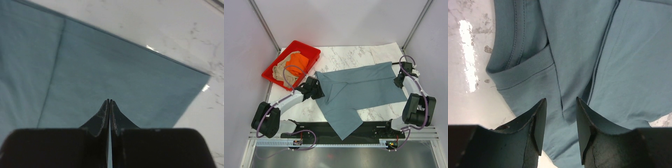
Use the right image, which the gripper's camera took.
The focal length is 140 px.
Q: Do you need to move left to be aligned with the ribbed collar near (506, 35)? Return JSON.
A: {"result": true}
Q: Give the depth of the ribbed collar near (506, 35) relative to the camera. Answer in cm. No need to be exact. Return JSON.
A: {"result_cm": 14}
